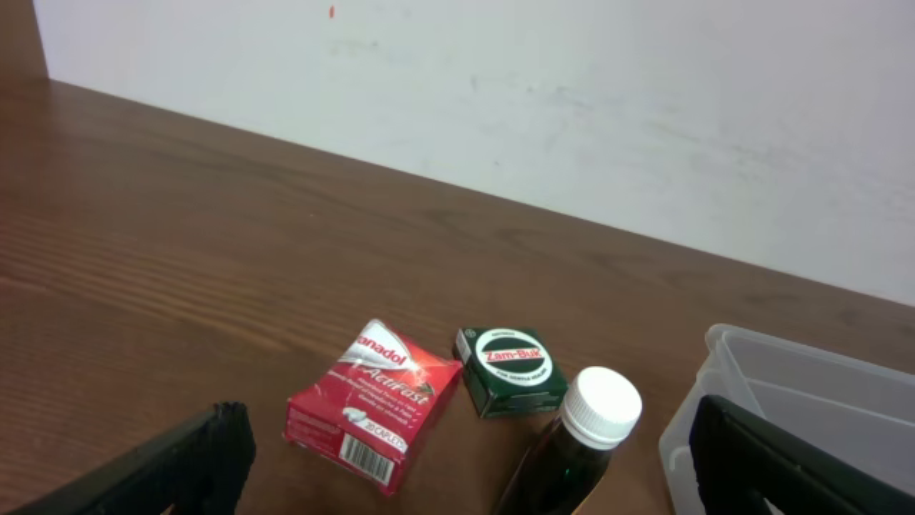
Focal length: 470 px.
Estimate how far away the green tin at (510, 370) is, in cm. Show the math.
Real size ≈ 6.6 cm
Endpoints: (507, 328), (515, 415)
Apparent size = √((515 - 507)² + (415 - 328)²) = 87 px
Distance = focal length · real size / apparent size = 470 · 6.6 / 87 = 35.7 cm
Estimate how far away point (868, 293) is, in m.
0.68
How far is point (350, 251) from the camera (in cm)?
45.1
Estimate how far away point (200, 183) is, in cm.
48.8
